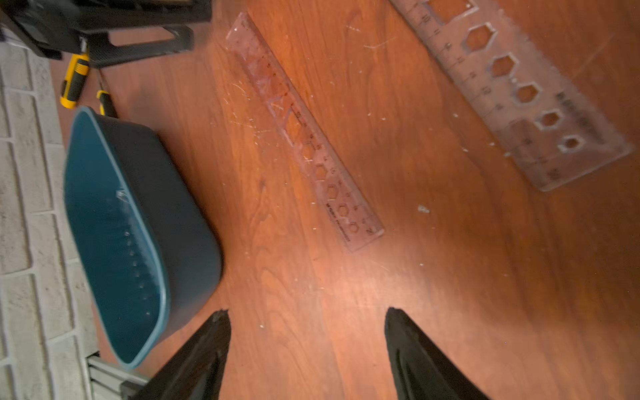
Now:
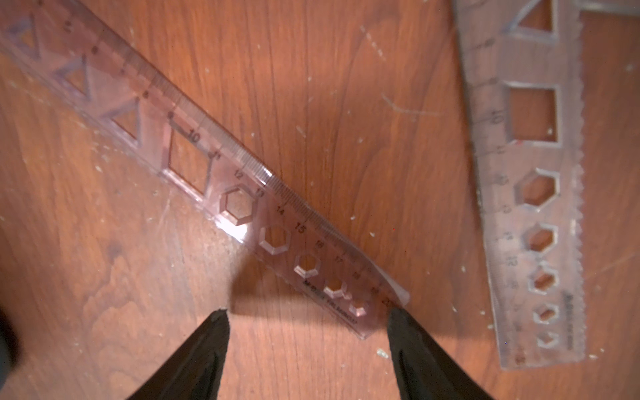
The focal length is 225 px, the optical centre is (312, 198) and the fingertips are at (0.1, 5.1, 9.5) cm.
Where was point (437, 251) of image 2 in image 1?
[430, 111]
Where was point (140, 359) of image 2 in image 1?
[274, 256]
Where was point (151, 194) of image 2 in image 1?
[275, 146]
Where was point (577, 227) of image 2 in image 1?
[529, 44]
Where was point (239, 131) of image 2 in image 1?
[306, 97]
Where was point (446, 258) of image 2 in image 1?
[438, 113]
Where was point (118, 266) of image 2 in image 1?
[263, 193]
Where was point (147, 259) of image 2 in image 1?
[275, 183]
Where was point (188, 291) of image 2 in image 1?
[294, 197]
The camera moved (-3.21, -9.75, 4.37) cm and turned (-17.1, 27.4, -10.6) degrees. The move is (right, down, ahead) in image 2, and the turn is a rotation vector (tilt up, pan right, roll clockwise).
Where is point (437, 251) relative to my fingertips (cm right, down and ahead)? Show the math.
Same point in image 1: (430, 111)
Lens distortion: small
Corrected for the turn = (430, 111) rotated by (17.1, -27.4, 10.6) degrees = (341, 56)
Parallax in y = 56 - 251 = -195 px
Pixels from centre = 56 - 198 = -142 px
Depth = (focal length · move down - pixels from centre · move ahead) / parallax = (225 · (-9.75) - (-142) · 4.37) / (-195) = (-2193.75 - (-620.54)) / (-195) = -1573.21 / (-195) = 8.1 cm
Right of the camera = (x - centre x) · depth / focal length = (437 - 312) · 8.1 / 225 = 4.5 cm
Down from the camera = (y - centre y) · depth / focal length = (251 - 198) · 8.1 / 225 = 1.9 cm
From the fingertips = (right, down, depth) - fingertips = (4.5, 1.9, 8.1) - (0.1, 5.1, 9.5) = (4.4, -3.2, -1.4) cm
Between the fingers? no
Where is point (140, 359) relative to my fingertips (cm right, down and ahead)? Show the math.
Same point in image 1: (274, 256)
Lens distortion: small
Corrected for the turn = (274, 256) rotated by (17.1, -27.4, 10.6) degrees = (139, 171)
Parallax in y = 171 - 359 = -188 px
Pixels from centre = 171 - 198 = -27 px
Depth = (focal length · move down - pixels from centre · move ahead) / parallax = (225 · (-9.75) - (-27) · 4.37) / (-188) = (-2193.75 - (-117.99)) / (-188) = -2075.76 / (-188) = 11.0 cm
Right of the camera ≈ -8.5 cm
Down from the camera ≈ 7.4 cm
From the fingertips = (right, down, depth) - fingertips = (-8.5, 7.4, 11.0) - (0.1, 5.1, 9.5) = (-8.6, 2.3, 1.5) cm
Between the fingers? no
